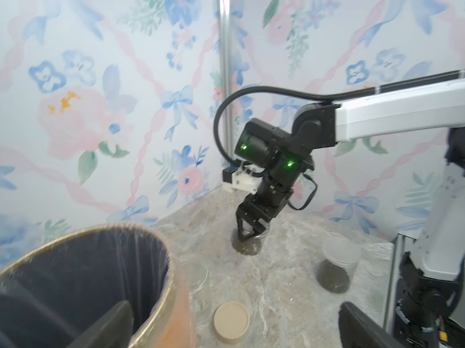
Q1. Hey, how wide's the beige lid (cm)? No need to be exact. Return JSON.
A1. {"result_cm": 8}

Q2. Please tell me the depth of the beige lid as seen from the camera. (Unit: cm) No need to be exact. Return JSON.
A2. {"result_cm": 47}

